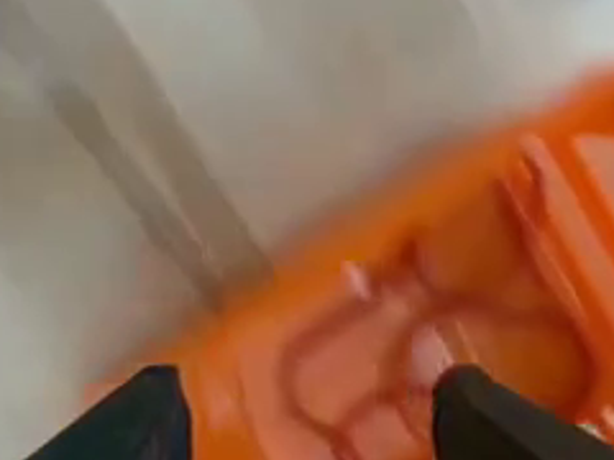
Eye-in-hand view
What's the camera depth reading for the spot at (x=277, y=190)? I need it in metres. -> 0.209
What's the length of the vector from the spot at (x=75, y=254) to the spot at (x=193, y=72)? I need it in metres. -> 0.053
Any idea how far the spot at (x=326, y=106) is from the spot at (x=277, y=190)? I need it in metres. -> 0.024
Could you work out the distance between the spot at (x=379, y=185) and the spot at (x=390, y=39)? I need it in metres. -> 0.036
Could you estimate how far the spot at (x=193, y=72) is from the camera? I need it in metres. -> 0.199
Work out how far the spot at (x=379, y=185) is from the camera's viewpoint. I need it in metres. -> 0.214
Tell me if the spot at (x=75, y=254) is beyond 0.09 metres from the camera. Answer yes or no. -> Yes
